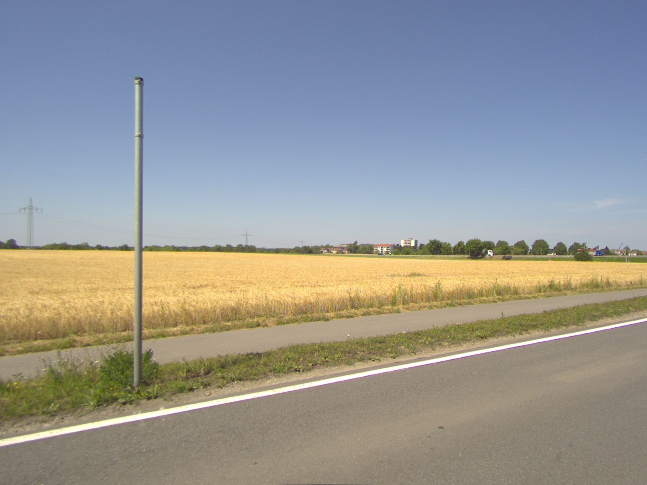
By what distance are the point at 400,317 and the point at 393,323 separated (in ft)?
4.29

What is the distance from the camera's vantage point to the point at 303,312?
488 inches

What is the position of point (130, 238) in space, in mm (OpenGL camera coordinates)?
(-1996, 42, -4142)

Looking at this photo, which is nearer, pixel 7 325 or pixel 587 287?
pixel 7 325

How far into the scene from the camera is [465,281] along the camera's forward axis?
18203mm

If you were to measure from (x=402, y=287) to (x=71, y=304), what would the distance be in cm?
1126

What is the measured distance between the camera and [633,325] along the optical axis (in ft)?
24.9

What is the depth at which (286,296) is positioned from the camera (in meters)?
13.2

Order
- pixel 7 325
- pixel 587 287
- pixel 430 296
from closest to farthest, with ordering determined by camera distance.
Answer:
pixel 7 325 < pixel 430 296 < pixel 587 287

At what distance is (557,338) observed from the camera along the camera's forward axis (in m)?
6.44

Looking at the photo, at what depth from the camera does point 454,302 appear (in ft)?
51.4

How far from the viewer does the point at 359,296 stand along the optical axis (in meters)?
14.7

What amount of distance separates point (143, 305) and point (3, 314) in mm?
2944

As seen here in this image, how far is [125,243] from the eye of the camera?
4060 mm

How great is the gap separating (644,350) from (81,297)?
40.9 feet

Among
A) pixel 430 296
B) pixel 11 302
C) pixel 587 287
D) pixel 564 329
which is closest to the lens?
pixel 564 329

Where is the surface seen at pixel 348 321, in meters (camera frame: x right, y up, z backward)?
(0.70, -2.12, -11.10)

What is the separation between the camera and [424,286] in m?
16.6

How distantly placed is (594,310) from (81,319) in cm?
1241

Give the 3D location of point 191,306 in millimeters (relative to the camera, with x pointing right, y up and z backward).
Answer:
(-3747, -1749, -11334)

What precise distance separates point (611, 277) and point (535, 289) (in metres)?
10.6

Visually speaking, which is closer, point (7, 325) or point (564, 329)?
point (564, 329)

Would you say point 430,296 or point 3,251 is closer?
point 430,296
